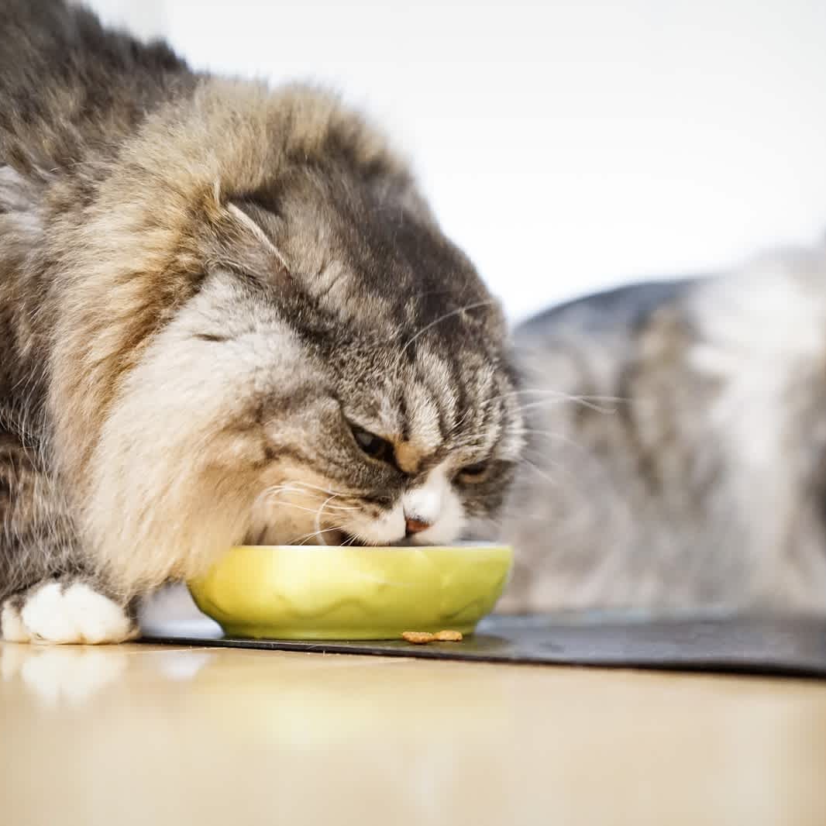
the dark gray mat depth ... 27.9 inches
the food bowl near (351,590)/the cat near (750,435) farther from lens ... the cat
the surface at (499,445) distance from viewpoint ... 32.1 inches
